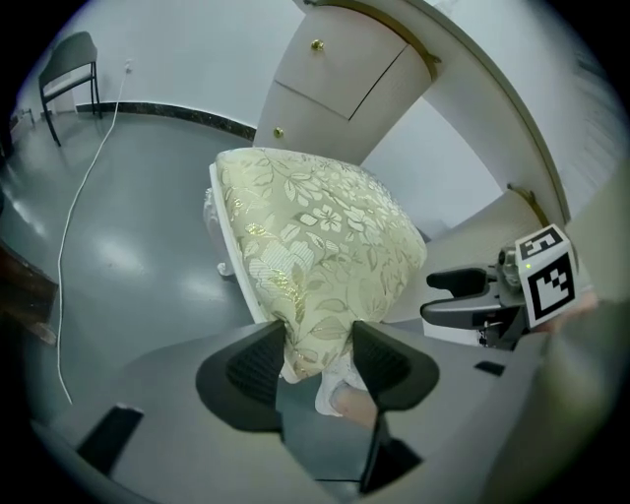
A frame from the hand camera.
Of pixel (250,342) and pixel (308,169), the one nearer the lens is pixel (250,342).
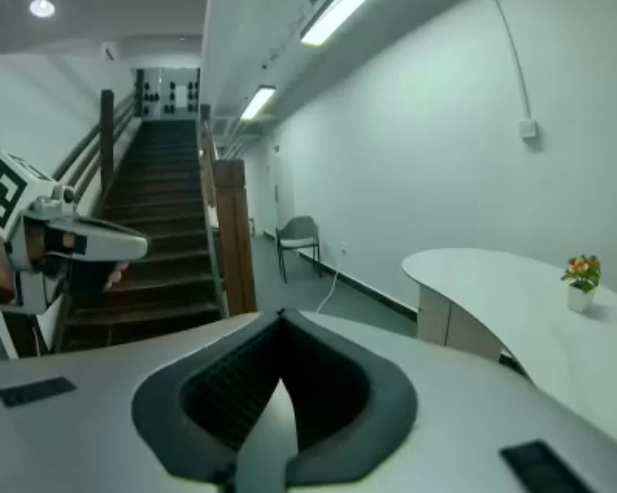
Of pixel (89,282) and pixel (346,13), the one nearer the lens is pixel (89,282).
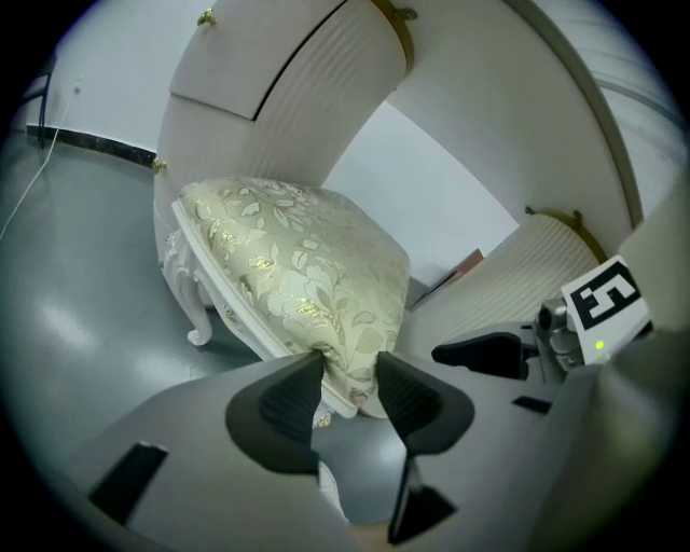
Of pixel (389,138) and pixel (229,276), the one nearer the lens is pixel (229,276).
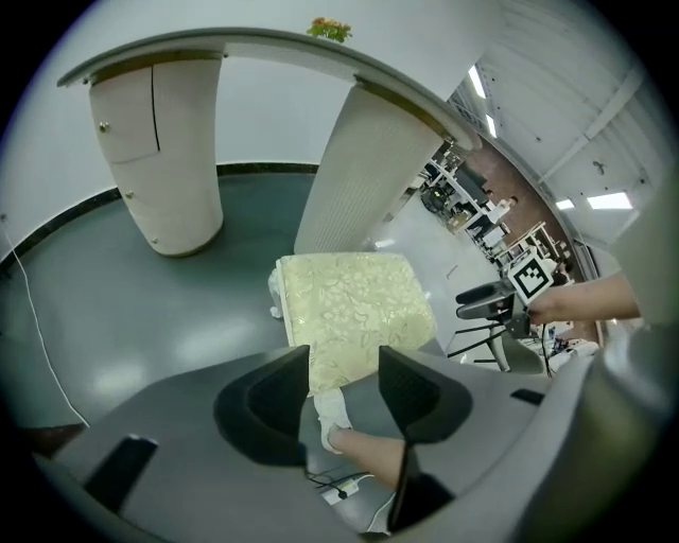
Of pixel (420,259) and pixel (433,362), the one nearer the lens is pixel (433,362).
